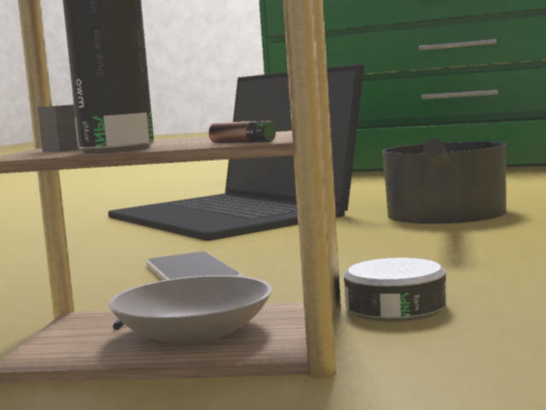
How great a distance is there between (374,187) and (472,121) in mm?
527

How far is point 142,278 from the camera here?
86.2cm

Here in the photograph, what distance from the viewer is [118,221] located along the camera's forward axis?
1.286m

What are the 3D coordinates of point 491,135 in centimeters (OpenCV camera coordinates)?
(43.4, -13.8, 157.9)

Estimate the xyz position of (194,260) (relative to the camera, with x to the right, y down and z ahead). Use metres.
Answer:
(-0.088, 0.063, 0.891)

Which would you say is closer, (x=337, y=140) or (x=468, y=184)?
(x=468, y=184)

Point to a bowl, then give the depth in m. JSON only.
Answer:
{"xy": [191, 302], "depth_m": 0.665}

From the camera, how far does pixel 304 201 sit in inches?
19.97

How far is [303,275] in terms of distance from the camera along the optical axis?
518mm

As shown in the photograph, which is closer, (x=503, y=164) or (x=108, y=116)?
(x=108, y=116)

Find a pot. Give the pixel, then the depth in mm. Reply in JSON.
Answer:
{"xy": [446, 184], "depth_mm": 1047}

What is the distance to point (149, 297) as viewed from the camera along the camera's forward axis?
2.153 feet

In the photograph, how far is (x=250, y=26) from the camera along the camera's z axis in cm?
418.9

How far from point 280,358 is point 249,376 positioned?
24mm

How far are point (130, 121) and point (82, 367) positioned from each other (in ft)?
0.572

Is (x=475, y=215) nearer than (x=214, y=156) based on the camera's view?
No

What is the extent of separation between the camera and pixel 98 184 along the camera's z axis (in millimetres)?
1923

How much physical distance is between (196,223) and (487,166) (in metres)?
0.408

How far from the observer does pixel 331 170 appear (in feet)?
2.167
